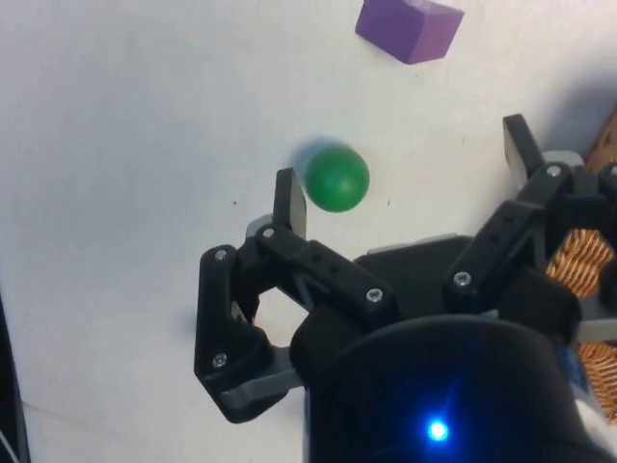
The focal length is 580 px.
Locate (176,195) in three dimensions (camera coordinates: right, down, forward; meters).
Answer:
(-0.097, -0.034, 0.428)

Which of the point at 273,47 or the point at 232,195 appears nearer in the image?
the point at 273,47

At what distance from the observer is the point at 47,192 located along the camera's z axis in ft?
1.399

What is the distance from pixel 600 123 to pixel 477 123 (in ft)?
0.267

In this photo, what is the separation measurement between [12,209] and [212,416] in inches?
11.25

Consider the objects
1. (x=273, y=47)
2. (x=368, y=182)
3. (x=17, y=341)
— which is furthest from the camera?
(x=17, y=341)

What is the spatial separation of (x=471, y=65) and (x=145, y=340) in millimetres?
355

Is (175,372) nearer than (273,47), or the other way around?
(273,47)

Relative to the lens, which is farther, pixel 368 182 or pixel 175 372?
pixel 175 372

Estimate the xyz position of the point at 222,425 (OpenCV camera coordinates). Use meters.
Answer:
(-0.091, 0.191, 0.611)

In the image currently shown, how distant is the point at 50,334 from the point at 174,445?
0.195 meters

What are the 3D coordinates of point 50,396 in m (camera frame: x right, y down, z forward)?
(-0.254, 0.152, 0.578)

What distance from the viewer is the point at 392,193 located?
0.428m

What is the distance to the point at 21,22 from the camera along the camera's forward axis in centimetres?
35.0

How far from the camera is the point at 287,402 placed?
0.587 metres

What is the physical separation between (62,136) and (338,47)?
194 mm

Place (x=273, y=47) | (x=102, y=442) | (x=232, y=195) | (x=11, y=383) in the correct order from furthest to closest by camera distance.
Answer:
(x=102, y=442) → (x=11, y=383) → (x=232, y=195) → (x=273, y=47)

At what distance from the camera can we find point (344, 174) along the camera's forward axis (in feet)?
1.230

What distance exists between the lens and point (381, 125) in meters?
0.393

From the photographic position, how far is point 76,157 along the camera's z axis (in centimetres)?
40.8

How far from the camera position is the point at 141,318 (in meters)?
0.510

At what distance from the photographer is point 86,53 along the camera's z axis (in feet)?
1.187

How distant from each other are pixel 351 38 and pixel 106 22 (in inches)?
5.74
